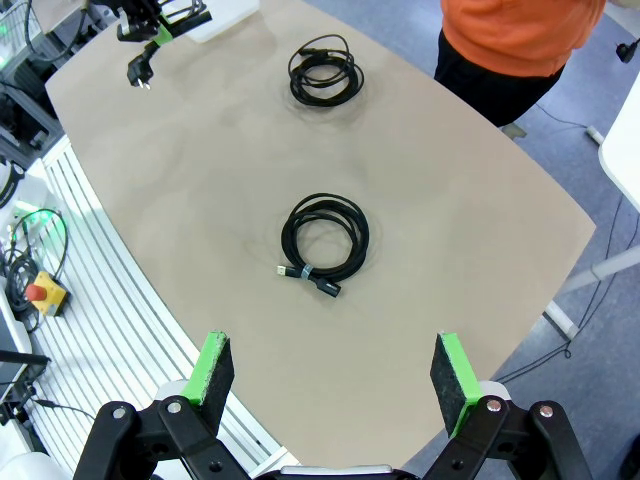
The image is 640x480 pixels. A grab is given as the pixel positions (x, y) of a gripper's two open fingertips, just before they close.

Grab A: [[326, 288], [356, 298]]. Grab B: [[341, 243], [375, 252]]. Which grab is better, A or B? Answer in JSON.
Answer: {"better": "B", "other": "finger_hits_object"}

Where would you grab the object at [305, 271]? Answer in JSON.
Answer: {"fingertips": [[342, 250], [371, 262]]}

